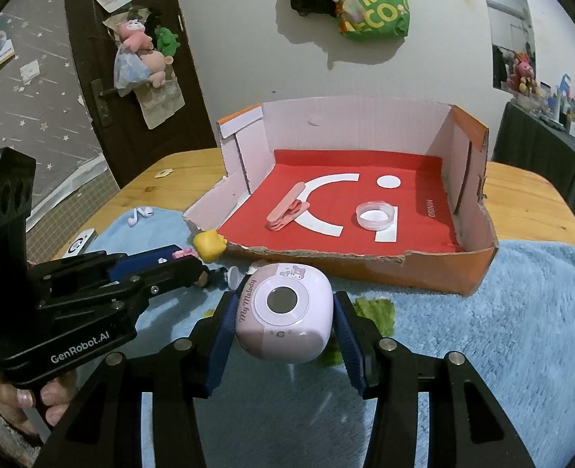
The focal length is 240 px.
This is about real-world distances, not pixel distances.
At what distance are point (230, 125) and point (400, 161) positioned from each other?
23.3cm

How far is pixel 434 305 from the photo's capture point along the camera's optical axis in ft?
0.519

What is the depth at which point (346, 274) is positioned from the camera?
7.36 inches

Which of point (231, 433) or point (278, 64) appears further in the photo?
point (278, 64)

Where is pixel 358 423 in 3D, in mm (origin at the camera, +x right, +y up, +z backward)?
(43, -114, -108)

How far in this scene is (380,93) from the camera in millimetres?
1019

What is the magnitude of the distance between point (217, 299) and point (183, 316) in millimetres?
36

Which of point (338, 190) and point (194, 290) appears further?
point (338, 190)

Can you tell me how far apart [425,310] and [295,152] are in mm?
288

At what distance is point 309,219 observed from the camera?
0.261 m

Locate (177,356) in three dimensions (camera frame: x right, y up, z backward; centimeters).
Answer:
(-3.7, -4.1, -6.7)

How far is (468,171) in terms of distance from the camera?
193 millimetres

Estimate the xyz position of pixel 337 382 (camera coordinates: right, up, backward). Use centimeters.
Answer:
(3.3, -9.6, -13.3)

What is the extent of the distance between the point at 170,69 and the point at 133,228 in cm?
127.3

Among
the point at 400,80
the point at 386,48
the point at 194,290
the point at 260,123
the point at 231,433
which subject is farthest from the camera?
the point at 400,80

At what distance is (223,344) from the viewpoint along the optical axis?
8.7 centimetres

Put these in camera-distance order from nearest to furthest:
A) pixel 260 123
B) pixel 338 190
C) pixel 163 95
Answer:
1. pixel 338 190
2. pixel 260 123
3. pixel 163 95

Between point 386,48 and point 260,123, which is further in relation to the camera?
point 386,48

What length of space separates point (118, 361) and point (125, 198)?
52.2cm

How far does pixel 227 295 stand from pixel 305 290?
3.7 cm

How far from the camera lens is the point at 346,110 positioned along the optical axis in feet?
0.963

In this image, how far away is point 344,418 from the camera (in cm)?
11.3

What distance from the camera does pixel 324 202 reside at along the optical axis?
28.4 centimetres
